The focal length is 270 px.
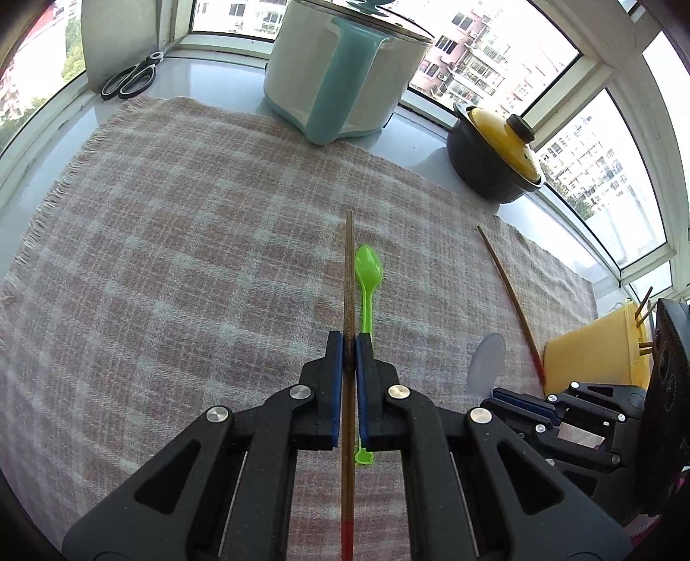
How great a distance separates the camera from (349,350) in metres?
0.117

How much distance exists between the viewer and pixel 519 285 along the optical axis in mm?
295

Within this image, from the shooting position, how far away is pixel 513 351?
24.7cm

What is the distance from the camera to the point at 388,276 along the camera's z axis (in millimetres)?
223

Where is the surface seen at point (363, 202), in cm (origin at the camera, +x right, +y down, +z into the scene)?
(1.6, -6.6, 24.7)

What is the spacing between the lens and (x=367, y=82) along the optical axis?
0.197m

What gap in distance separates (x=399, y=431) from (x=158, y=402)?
0.151m

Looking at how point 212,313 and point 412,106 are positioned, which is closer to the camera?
point 212,313

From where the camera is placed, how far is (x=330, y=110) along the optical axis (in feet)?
0.632

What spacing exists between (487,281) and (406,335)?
13.5 centimetres

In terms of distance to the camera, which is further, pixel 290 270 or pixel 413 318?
pixel 413 318

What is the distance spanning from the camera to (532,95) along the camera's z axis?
0.308 metres

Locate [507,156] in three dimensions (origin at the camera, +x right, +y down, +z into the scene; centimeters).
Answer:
(20.9, -15.1, 27.5)

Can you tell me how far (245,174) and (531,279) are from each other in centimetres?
38.0

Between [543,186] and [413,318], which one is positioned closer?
[413,318]

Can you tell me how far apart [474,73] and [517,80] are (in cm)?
8.3

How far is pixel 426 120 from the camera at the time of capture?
384 mm
